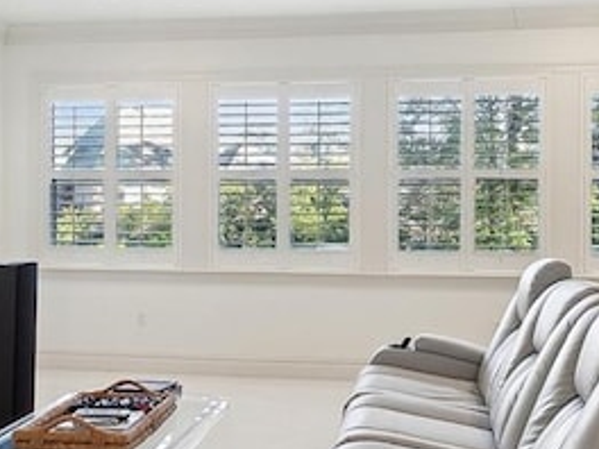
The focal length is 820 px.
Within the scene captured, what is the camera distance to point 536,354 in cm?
296

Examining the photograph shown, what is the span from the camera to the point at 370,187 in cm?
586

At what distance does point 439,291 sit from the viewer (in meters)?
5.74

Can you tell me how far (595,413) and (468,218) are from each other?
3.95 meters

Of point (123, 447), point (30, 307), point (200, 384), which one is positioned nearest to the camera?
point (123, 447)

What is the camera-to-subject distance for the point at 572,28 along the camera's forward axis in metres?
5.55

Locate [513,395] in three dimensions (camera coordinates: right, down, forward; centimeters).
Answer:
(73, 58, 279)

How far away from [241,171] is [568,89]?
2397 mm

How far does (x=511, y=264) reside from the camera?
5.71 m

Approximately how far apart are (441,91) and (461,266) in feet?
4.11

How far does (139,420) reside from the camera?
300cm

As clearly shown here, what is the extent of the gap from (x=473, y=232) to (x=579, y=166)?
2.82 feet

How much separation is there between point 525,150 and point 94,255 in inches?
129

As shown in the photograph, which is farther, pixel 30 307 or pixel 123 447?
pixel 30 307

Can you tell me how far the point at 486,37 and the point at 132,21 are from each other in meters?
2.58

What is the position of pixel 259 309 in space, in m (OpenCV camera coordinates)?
(-0.29, 0.61, 5.95)

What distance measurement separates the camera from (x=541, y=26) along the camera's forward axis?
18.3ft

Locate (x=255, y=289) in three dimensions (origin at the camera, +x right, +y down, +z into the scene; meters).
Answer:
(-0.32, 0.46, 5.96)

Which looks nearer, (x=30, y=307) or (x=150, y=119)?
(x=30, y=307)

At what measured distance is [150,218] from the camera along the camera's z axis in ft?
20.2

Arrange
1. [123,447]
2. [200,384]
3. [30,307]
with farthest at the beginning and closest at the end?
[200,384]
[30,307]
[123,447]

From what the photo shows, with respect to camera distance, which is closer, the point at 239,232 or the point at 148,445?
the point at 148,445

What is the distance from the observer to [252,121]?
19.7 feet
